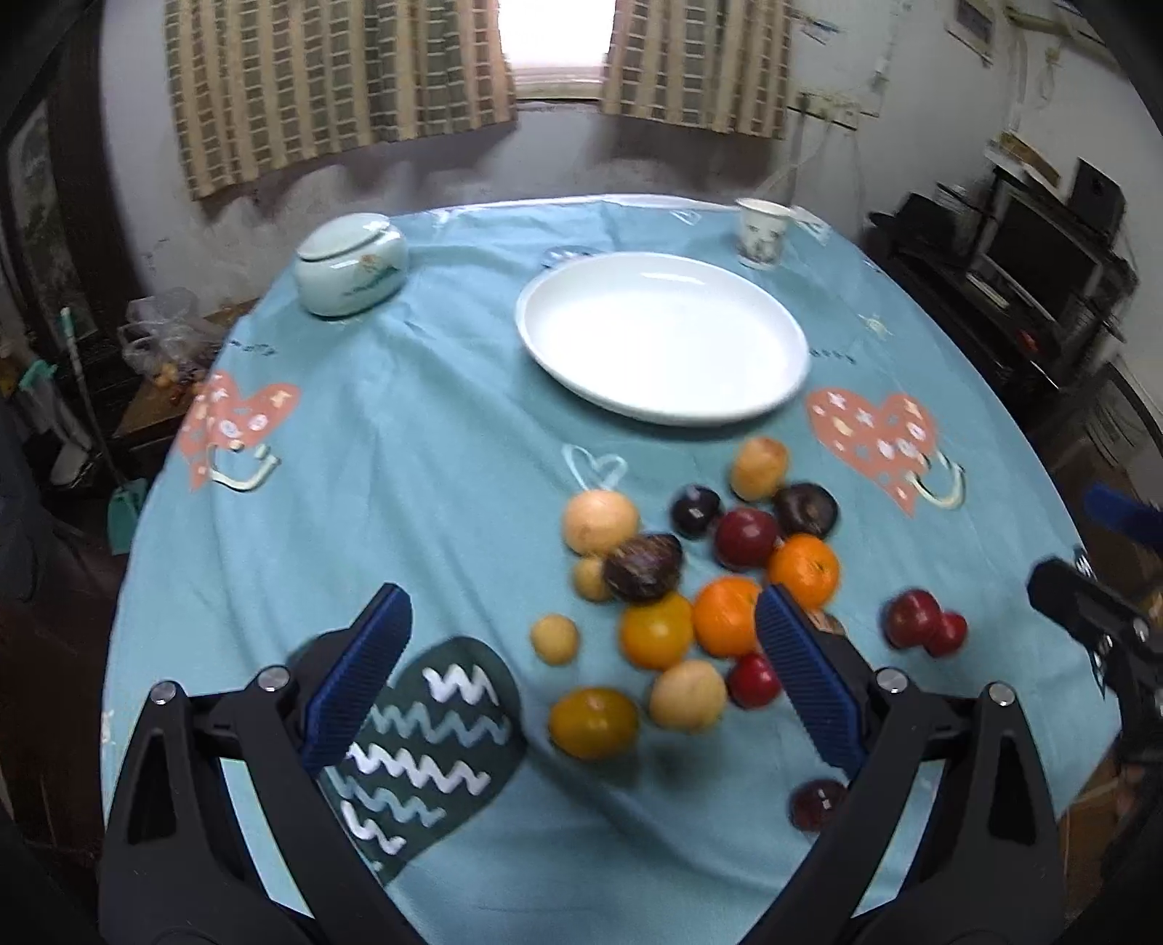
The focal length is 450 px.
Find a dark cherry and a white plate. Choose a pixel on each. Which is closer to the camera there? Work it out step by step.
Dark cherry: pixel (696, 507), depth ≈ 26.2 cm
White plate: pixel (656, 336), depth ≈ 39.2 cm
Compare the depths: 26.2 < 39.2
Answer: dark cherry
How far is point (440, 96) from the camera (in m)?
0.679
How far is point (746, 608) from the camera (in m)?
0.209
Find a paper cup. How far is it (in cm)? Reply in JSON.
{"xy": [765, 221], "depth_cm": 45.0}
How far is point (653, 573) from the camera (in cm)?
20.4
